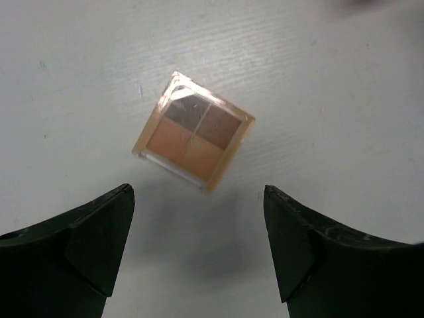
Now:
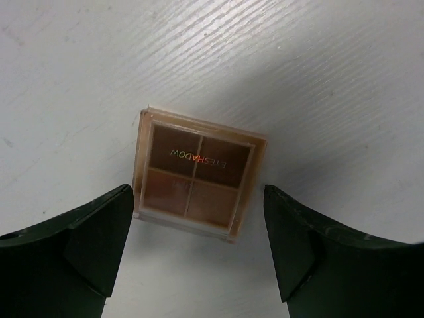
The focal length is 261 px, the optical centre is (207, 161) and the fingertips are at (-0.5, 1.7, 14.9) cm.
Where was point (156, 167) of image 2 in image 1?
[169, 118]
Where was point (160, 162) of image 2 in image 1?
[173, 115]
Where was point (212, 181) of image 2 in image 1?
[207, 139]
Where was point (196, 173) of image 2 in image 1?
[197, 131]
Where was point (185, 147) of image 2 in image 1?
[196, 108]
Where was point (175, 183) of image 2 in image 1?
[180, 134]
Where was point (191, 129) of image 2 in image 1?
[205, 96]
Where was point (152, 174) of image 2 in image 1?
[164, 123]
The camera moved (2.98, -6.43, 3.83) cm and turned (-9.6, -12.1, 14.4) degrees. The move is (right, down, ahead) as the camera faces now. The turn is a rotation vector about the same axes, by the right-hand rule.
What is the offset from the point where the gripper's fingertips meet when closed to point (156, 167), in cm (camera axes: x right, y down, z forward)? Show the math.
In image 1: (169, 118)
Lens distortion: small
Corrected for the turn = (169, 118) rotated by (9.6, 12.1, -14.4) degrees = (208, 77)
Parallax in y = 77 − 167 = -90 px
Pixels from centre = 77 − 161 = -84 px
Depth = (focal length × move down − pixels from centre × move ahead) / parallax = (261 × (-6.43) − (-84) × 3.83) / (-90) = (-1678.23 − (-321.72)) / (-90) = -1356.51 / (-90) = 15.1 cm
Right of the camera = (x − centre x) × depth / focal length = (156 − 207) × 15.1 / 261 = -3.0 cm
Down from the camera = (y − centre y) × depth / focal length = (167 − 161) × 15.1 / 261 = 0.3 cm
Offset = (right, down, depth) − fingertips = (-3.0, 0.3, 15.1) − (-0.5, 1.7, 14.9) = (-2.5, -1.4, 0.2) cm
Between the fingers? maybe
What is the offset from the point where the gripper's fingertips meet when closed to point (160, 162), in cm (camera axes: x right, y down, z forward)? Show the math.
In image 1: (173, 115)
Lens distortion: small
Corrected for the turn = (173, 115) rotated by (9.6, 12.1, -14.4) degrees = (211, 73)
Parallax in y = 73 − 162 = -89 px
Pixels from centre = 73 − 161 = -88 px
Depth = (focal length × move down − pixels from centre × move ahead) / parallax = (261 × (-6.43) − (-88) × 3.83) / (-89) = (-1678.23 − (-337.04)) / (-89) = -1341.19 / (-89) = 15.1 cm
Right of the camera = (x − centre x) × depth / focal length = (160 − 207) × 15.1 / 261 = -2.7 cm
Down from the camera = (y − centre y) × depth / focal length = (162 − 161) × 15.1 / 261 = 0.1 cm
Offset = (right, down, depth) − fingertips = (-2.7, 0.1, 15.1) − (-0.5, 1.7, 14.9) = (-2.2, -1.6, 0.2) cm
Between the fingers? maybe
